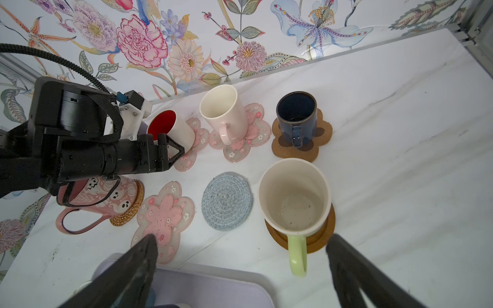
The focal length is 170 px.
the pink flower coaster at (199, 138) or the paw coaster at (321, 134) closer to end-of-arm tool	The paw coaster
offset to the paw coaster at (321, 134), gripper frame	Right: 0.161 m, down: 0.044 m, forward: 0.240 m
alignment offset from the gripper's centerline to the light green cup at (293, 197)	Right: 0.092 m, down: 0.113 m
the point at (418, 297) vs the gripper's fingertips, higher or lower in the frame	Lower
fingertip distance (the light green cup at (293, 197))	0.214 m
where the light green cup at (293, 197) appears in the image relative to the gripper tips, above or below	Above
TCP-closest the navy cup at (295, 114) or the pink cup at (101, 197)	The navy cup
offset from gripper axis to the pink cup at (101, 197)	Left: 0.280 m, down: 0.160 m
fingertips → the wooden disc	0.215 m
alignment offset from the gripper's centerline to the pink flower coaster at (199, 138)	Left: 0.102 m, down: 0.100 m
